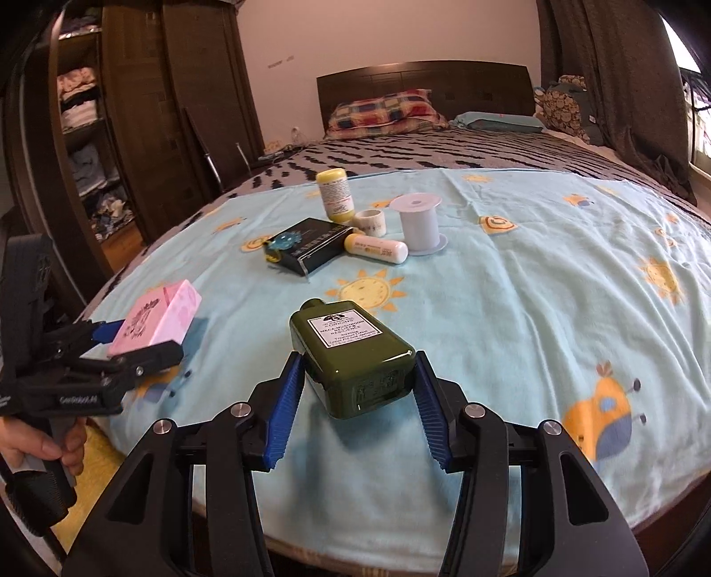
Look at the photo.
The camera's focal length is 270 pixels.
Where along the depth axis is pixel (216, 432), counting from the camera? 6.2 centimeters
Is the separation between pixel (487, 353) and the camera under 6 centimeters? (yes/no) no
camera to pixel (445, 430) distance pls 7.0 centimeters
